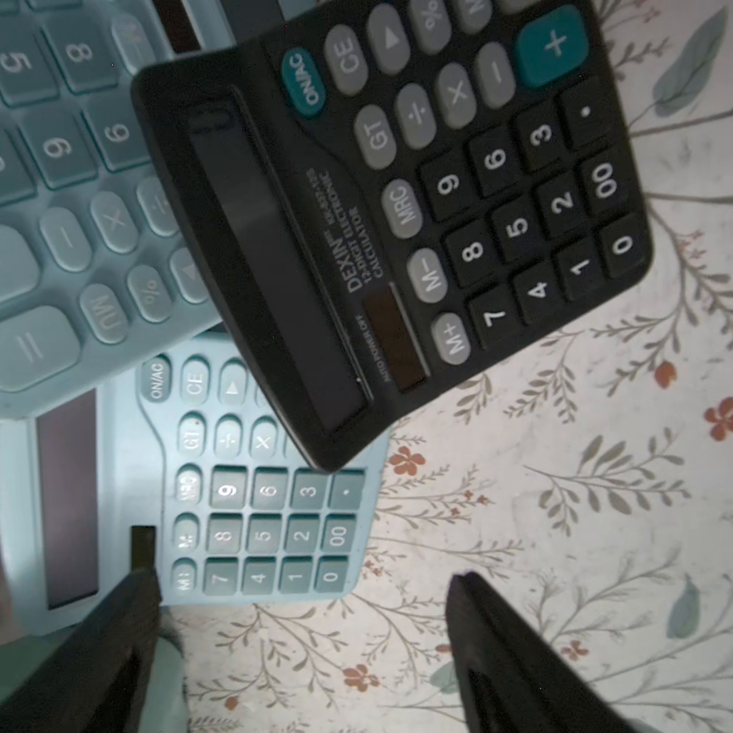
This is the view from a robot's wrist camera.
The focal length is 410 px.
With a barrier placed midway between the black calculator near (x=396, y=164) and the teal calculator near (x=164, y=469), which side of it in the image, left or right, would the arm reach to grab the black calculator near (x=396, y=164)? Return JSON. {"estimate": "right"}
Which should a helper touch first if told to work through the objects from left to right in this photo, the black calculator near (x=396, y=164) or the teal calculator near (x=164, y=469)? Return JSON. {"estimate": "the teal calculator"}
Which is safer from a crop that removes the bottom part of the photo, the teal calculator near (x=164, y=469) or the black calculator near (x=396, y=164)? Return JSON. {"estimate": "the black calculator"}
